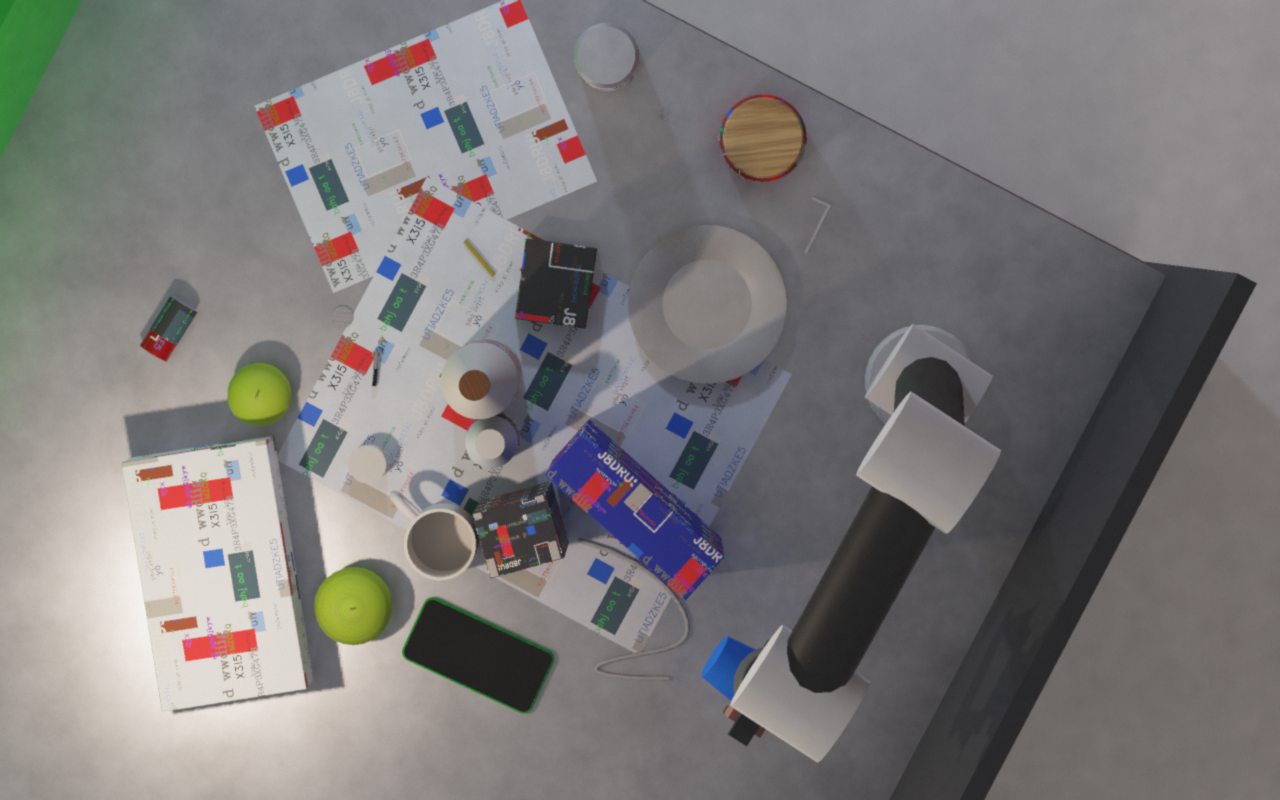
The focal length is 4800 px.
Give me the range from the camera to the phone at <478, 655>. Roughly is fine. Looks like 499cm.
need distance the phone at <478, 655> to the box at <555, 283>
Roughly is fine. Straight line: 40cm.
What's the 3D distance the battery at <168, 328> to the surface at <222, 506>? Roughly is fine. Estimated: 20cm.
